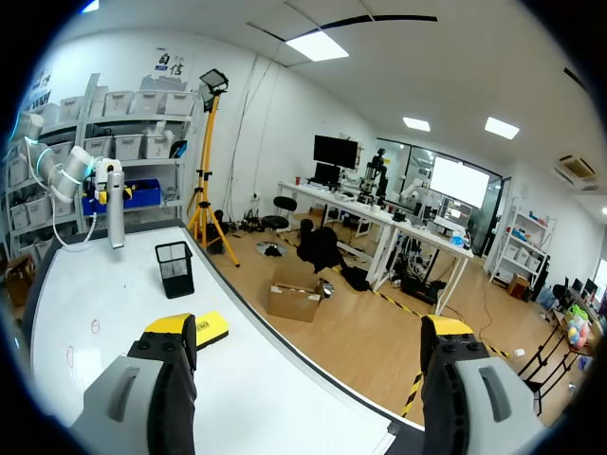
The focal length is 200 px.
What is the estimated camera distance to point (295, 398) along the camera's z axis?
0.729 ft

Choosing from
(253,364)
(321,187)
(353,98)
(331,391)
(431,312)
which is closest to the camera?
(331,391)

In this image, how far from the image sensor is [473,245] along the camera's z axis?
13.555ft

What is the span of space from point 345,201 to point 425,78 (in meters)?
2.233

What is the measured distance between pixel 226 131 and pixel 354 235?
271.3 centimetres

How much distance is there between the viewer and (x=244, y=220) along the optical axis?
2.906 m

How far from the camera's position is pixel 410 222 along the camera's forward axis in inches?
71.57

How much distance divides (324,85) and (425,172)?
3.576m

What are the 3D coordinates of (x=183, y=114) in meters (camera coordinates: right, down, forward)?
(-1.153, -1.085, 1.339)

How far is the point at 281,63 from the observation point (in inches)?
90.81

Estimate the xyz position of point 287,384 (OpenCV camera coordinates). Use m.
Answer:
(-0.033, 0.239, 0.246)

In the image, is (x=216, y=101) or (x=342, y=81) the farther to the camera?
(x=342, y=81)

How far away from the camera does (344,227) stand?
3.884 m

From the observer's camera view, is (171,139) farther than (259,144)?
No

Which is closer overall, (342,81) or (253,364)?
(253,364)

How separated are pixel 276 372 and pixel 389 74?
3.375 meters

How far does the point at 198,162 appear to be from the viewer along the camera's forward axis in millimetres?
2088

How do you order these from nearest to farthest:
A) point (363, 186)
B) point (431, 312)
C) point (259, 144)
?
point (431, 312) → point (259, 144) → point (363, 186)

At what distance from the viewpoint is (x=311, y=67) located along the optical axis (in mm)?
2419

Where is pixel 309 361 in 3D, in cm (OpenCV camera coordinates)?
(0.2, 23.2, 30.4)

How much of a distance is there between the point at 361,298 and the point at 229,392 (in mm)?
1754

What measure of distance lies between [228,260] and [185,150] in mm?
1201

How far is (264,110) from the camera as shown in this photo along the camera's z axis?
2.510 meters
